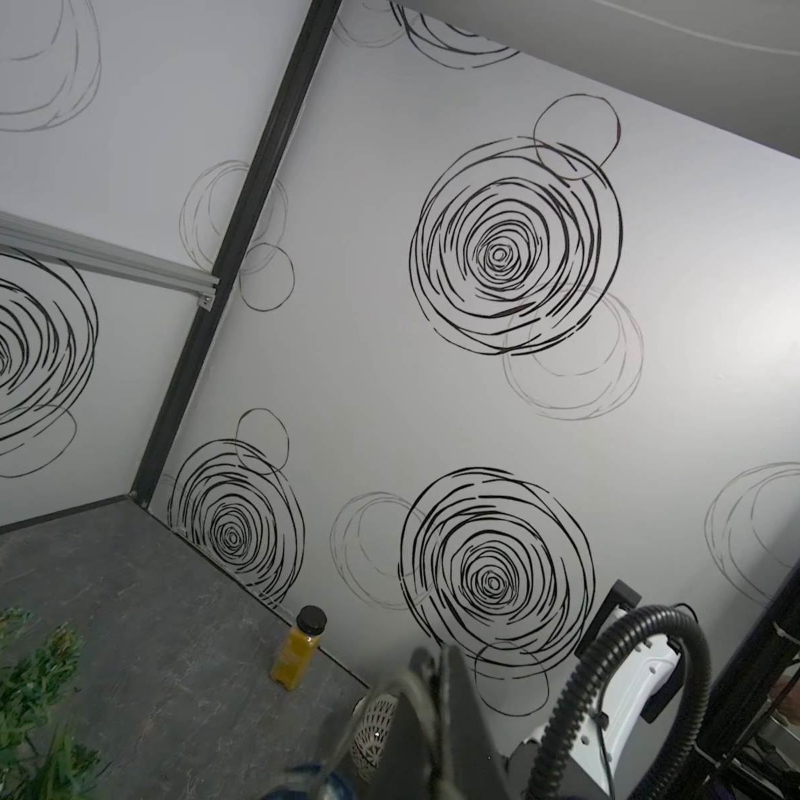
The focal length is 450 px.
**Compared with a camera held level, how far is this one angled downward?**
~12 deg

